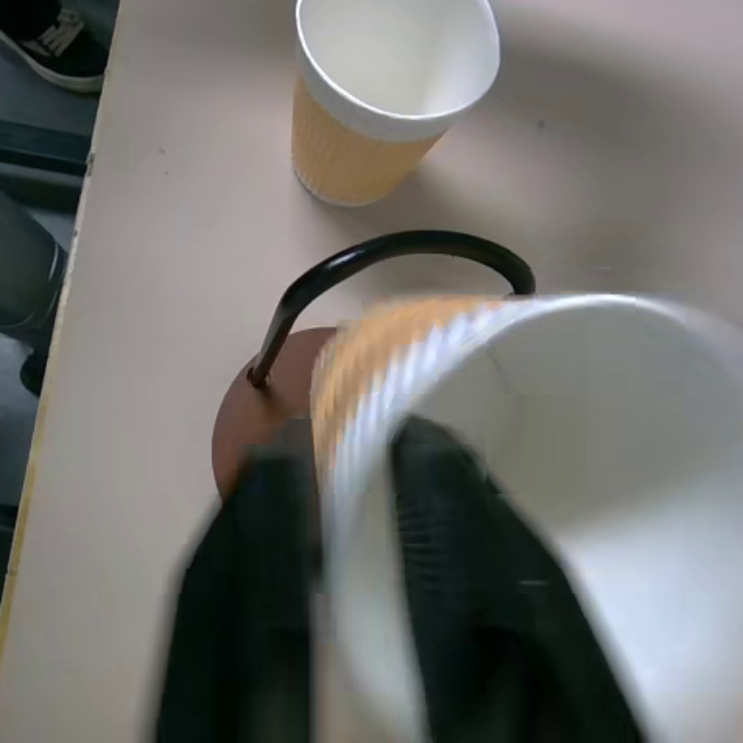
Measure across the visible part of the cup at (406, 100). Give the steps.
Real span ≈ 6.7 cm
Edges: (295, 100), (477, 100)
Span in pixels = 477 − 295 = 182 px
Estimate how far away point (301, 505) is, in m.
0.07
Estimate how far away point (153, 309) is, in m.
0.27
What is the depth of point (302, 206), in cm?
28.9
